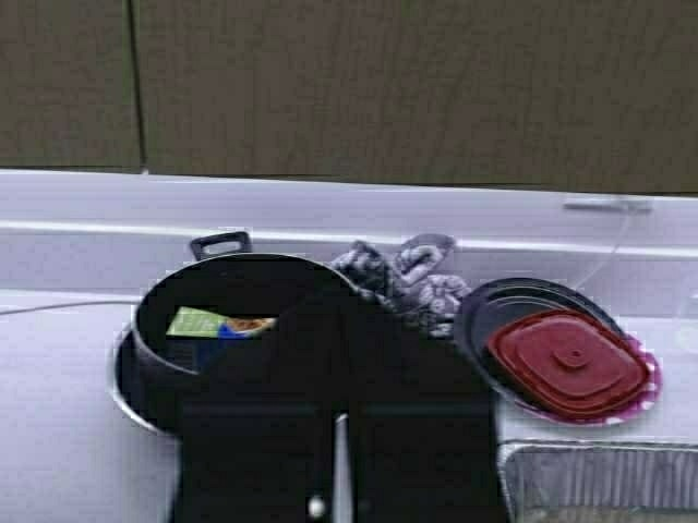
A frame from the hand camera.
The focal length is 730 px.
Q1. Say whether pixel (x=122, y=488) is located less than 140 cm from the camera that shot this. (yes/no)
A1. yes

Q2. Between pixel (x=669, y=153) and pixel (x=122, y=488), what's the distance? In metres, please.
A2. approx 0.508 m

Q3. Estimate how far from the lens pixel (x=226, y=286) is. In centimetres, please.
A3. Looks like 77.3 cm.

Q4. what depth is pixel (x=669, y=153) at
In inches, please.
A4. 18.3 in from the camera.

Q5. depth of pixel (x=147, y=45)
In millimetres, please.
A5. Maybe 444 mm.

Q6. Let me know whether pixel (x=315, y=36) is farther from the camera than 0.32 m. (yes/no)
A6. yes

